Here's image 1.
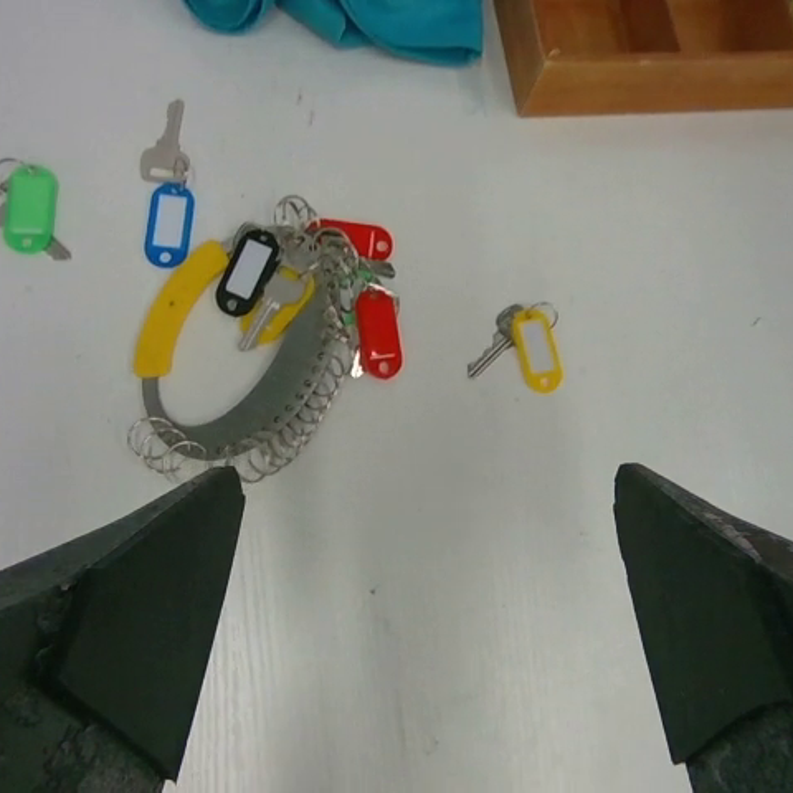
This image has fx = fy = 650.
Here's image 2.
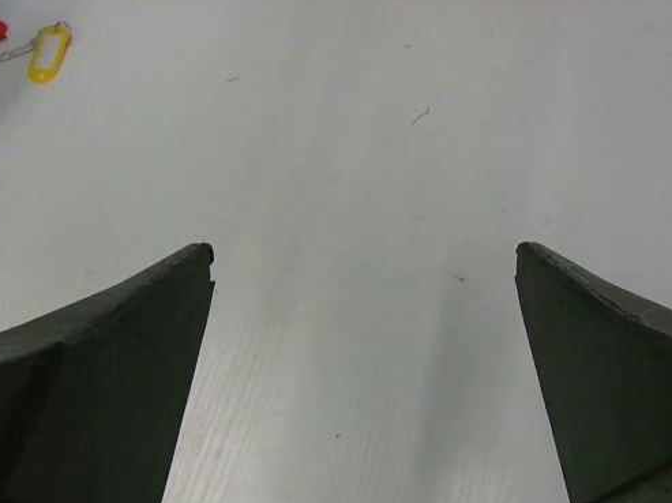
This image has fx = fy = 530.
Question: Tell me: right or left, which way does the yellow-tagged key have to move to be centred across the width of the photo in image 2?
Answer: right

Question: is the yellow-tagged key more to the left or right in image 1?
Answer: right

